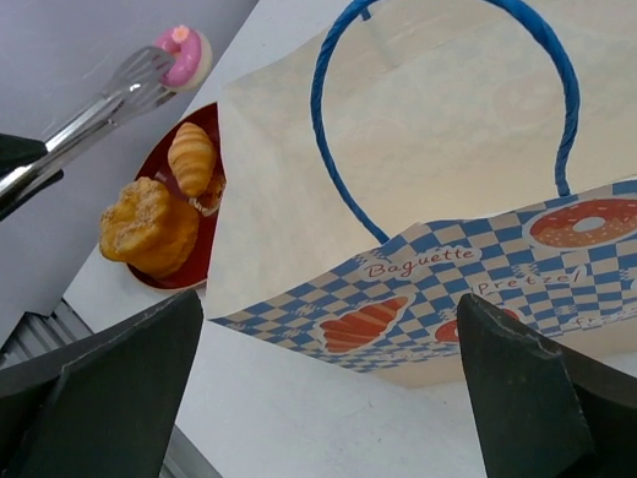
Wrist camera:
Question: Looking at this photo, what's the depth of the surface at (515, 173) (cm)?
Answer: 38.8

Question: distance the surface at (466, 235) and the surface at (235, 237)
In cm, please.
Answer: 11.5

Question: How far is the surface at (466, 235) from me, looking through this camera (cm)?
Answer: 20.0

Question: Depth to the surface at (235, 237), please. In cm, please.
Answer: 24.9

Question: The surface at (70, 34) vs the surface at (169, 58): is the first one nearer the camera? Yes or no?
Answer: no

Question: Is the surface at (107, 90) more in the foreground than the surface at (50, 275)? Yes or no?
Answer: yes

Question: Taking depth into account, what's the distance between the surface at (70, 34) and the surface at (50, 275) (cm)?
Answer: 37.9

